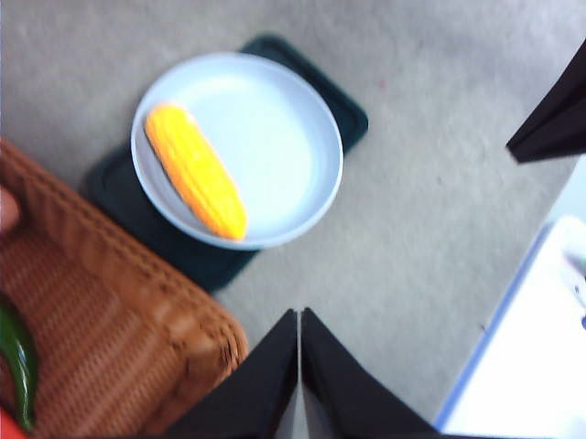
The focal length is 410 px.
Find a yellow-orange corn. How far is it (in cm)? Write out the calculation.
Pixel: (196, 169)
Edges: (155, 107), (238, 240)
Size in pixels = sqrt((238 - 155)^2 + (240 - 107)^2) = 157 px
True size: about 15.0 cm
Distance from the camera = focal length * true size / size in pixels = 410 * 15.0 / 157 = 39.2 cm
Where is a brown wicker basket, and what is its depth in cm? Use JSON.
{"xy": [100, 303], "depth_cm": 35.1}
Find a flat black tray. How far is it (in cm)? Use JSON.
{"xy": [119, 188], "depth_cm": 39.2}
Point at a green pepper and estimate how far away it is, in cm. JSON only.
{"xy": [17, 367], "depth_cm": 30.5}
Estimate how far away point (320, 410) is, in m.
0.088
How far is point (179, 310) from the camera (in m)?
0.328
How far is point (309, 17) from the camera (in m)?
0.517
